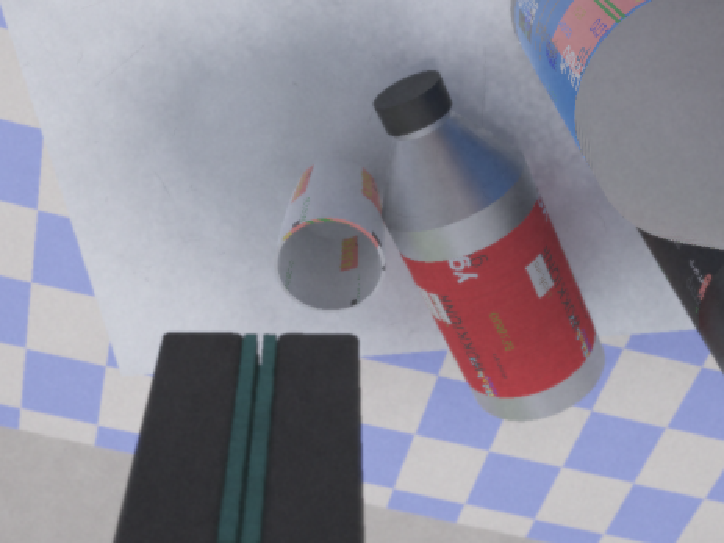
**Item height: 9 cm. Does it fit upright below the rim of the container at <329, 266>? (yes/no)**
No

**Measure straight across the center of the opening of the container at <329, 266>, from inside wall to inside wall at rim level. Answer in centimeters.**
4 cm

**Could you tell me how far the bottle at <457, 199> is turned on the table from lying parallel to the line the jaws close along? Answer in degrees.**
63°

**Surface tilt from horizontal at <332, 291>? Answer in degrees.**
90°

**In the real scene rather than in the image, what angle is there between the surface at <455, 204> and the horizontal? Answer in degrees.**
33°

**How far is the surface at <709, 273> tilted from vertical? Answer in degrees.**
0°

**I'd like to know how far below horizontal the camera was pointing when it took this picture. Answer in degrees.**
58°

